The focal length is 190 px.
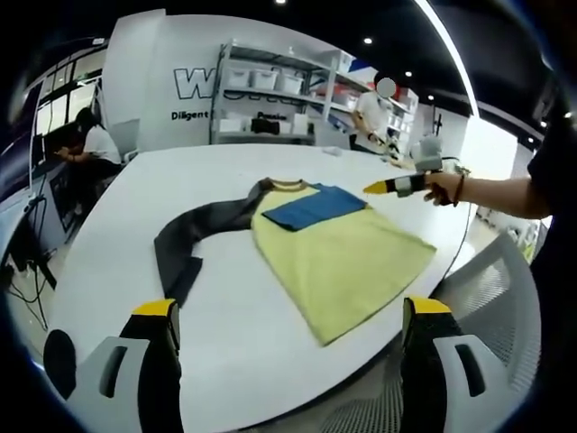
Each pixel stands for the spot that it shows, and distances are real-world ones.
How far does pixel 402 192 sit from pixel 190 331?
426 mm

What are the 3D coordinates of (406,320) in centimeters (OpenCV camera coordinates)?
(6.5, 6.0, 8.3)

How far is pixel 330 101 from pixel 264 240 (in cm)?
270.5

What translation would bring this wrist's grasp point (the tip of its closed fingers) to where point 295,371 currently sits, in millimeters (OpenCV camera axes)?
(5, 105, 22)

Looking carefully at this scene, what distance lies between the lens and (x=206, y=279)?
0.233m

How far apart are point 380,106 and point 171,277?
204.5cm

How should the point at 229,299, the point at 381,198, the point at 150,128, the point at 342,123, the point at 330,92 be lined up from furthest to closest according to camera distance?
the point at 342,123, the point at 330,92, the point at 150,128, the point at 381,198, the point at 229,299

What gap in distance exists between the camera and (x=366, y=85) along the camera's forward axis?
2552 mm

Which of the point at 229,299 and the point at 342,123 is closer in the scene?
the point at 229,299

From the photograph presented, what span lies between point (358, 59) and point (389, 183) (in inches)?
174.91

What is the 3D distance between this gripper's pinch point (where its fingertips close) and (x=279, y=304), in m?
0.115

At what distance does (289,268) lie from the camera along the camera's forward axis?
0.908 feet

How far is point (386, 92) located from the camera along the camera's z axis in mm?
1487

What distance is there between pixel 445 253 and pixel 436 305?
427 mm

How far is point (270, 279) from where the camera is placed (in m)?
0.256

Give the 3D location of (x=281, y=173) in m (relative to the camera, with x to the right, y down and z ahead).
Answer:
(-0.040, -0.153, 0.673)

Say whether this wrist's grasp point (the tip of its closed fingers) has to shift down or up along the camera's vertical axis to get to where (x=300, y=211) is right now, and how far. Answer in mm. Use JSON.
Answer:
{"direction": "up", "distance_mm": 62}

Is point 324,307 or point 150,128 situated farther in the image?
point 150,128

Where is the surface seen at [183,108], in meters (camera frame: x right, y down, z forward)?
(-1.468, -1.446, 1.963)

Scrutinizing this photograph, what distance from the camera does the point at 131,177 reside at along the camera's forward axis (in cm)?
49.4

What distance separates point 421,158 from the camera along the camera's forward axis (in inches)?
12.20

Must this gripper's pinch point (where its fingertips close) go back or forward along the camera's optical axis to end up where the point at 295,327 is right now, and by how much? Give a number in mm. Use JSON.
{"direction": "forward", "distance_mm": 71}

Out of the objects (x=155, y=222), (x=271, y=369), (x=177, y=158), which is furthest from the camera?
(x=177, y=158)

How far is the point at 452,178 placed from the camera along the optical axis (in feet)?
0.910

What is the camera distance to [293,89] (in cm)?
208.0

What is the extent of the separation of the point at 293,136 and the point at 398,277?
2487 mm

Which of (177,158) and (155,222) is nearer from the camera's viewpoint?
(155,222)
